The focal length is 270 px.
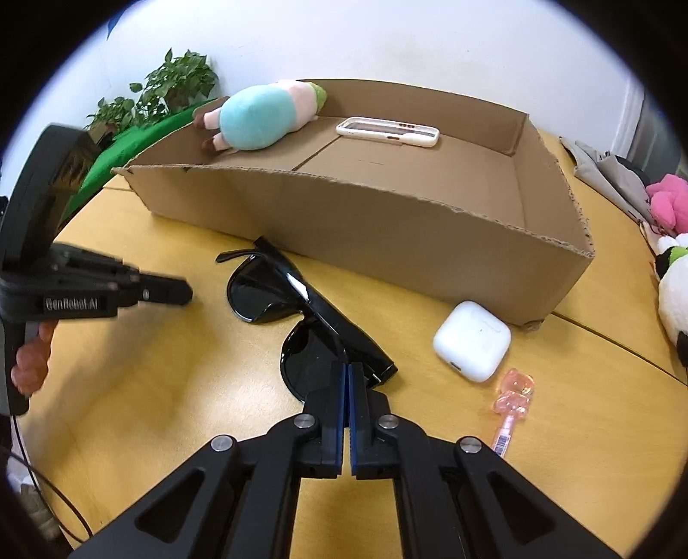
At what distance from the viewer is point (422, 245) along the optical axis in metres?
0.130

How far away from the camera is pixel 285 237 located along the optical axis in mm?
177

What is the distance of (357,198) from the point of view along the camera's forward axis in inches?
4.76

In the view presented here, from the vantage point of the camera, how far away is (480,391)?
0.137 m

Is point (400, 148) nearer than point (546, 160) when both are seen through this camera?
No

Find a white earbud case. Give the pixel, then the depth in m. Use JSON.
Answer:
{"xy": [471, 340], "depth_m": 0.131}

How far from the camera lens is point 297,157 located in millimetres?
293

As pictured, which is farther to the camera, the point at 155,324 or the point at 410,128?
the point at 410,128

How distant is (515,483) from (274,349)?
5.62 inches

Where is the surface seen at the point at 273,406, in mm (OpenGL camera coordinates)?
(-42, -64, -136)

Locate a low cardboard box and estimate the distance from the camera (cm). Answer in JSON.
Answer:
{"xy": [387, 223], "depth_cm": 12.7}

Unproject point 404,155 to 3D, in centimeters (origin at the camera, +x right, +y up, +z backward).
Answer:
(7.3, 17.3, -29.9)

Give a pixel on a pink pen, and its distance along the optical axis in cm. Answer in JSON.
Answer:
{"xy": [514, 396], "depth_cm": 12.7}

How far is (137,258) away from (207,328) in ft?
0.478

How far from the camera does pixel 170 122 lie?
76.8 cm

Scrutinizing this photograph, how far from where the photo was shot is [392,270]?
0.521 feet

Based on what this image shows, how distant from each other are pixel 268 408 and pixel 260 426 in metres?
0.012

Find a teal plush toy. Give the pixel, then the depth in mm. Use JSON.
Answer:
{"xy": [258, 115], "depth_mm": 266}

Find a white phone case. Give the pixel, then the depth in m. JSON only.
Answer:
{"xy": [387, 130], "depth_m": 0.337}

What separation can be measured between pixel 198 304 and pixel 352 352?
12.5 cm

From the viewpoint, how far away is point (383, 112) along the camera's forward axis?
36.3 centimetres
